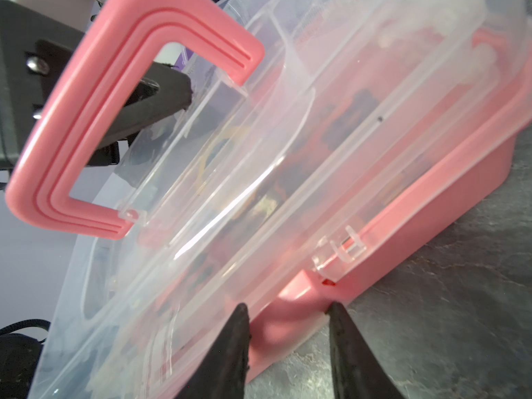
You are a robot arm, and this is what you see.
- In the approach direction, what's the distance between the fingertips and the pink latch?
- approx. 2.3cm
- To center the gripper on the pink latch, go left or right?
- left
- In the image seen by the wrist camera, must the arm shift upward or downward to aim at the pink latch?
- up
